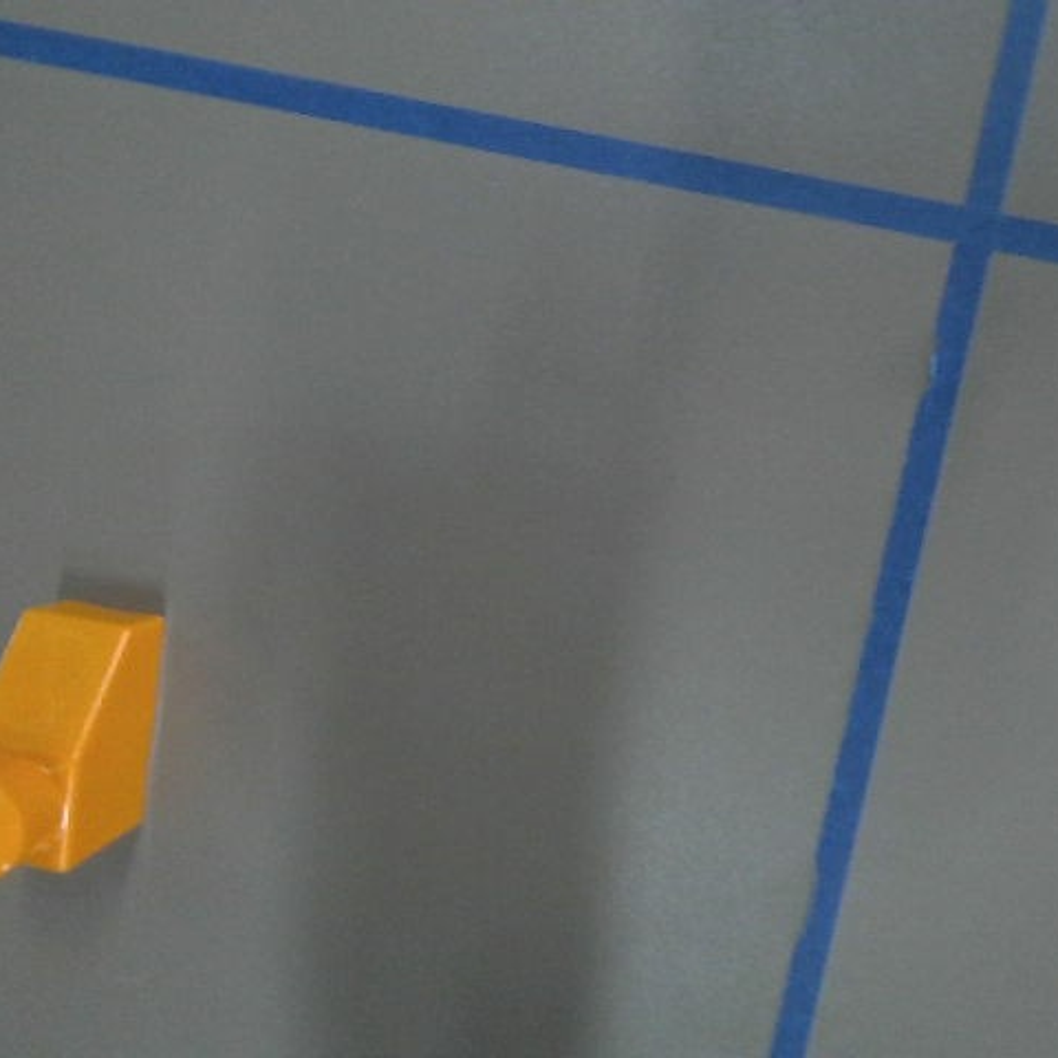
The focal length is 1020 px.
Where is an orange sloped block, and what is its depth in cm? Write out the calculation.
Location: (49, 787)
Opposite edges: (29, 864), (58, 604)
Size in the image = √((58 - 29)² + (864 - 604)²) = 262 px
Physical size ≈ 6.9 cm
Distance = focal length · physical size / size in the image = 1020 · 6.9 / 262 = 26.9 cm
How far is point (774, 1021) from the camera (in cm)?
29.6
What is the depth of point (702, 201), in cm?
27.9
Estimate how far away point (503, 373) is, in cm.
28.6
